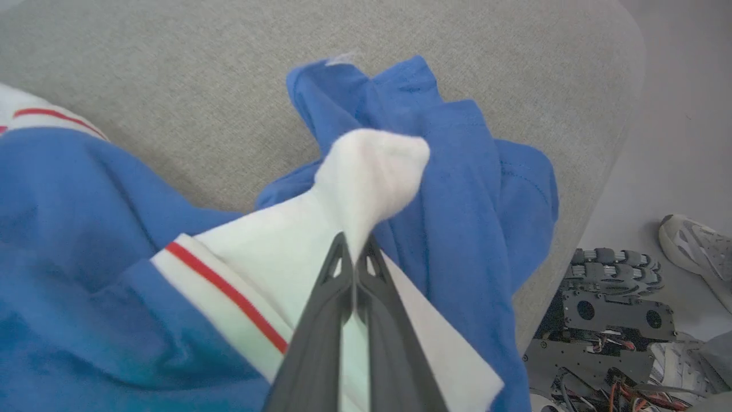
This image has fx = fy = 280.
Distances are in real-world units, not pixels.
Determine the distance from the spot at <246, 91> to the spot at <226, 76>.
~2.0 centimetres

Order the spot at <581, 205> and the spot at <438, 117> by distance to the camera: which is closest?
the spot at <438, 117>

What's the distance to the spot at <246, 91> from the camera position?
~17.9 centimetres

